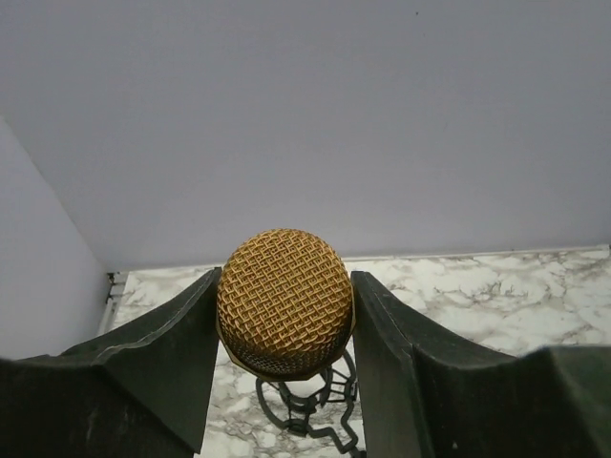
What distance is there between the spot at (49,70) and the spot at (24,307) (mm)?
334 millimetres
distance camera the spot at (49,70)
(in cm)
48.3 centimetres
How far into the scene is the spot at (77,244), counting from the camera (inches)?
27.2 inches
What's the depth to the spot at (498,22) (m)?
0.489 metres
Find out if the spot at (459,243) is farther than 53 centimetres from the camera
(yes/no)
Yes
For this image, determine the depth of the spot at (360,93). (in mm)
548 millimetres
